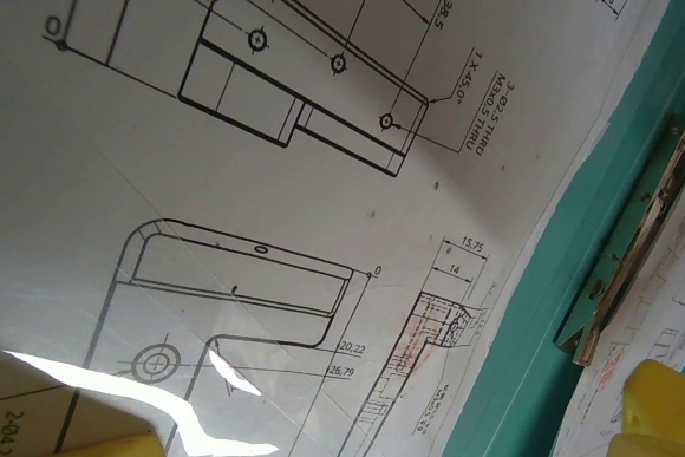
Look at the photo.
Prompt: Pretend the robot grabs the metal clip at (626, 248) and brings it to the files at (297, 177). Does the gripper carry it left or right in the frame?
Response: left

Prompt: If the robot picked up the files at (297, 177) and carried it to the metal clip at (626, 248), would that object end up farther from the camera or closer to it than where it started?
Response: farther

